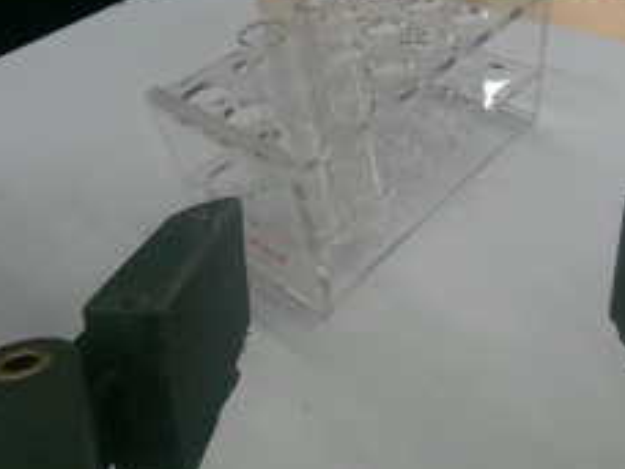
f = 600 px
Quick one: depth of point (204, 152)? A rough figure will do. I'd say 9 inches.
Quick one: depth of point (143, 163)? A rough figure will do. I'd say 13 inches.
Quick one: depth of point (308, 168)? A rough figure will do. I'd say 7 inches.
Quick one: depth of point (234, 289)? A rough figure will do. I'd say 4 inches.
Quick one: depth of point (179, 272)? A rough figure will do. I'd say 3 inches.
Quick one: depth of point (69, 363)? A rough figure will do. I'd say 3 inches.
